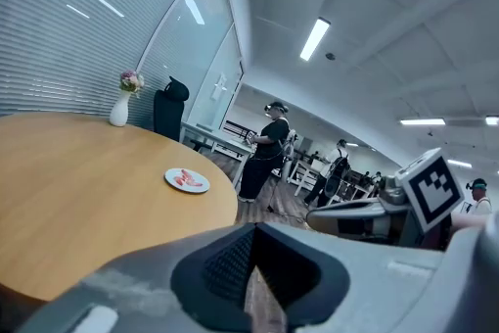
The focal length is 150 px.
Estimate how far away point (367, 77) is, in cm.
303.3
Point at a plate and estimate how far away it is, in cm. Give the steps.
Location: (187, 180)
Edge pixels: (164, 173), (209, 188)
Size in the image = √((209 - 164)² + (188 - 173)²) = 47 px
True size ≈ 15.6 cm
Distance = focal length · true size / size in the image = 150 · 15.6 / 47 = 49.8 cm
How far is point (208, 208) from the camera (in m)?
0.387
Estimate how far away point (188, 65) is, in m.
1.440
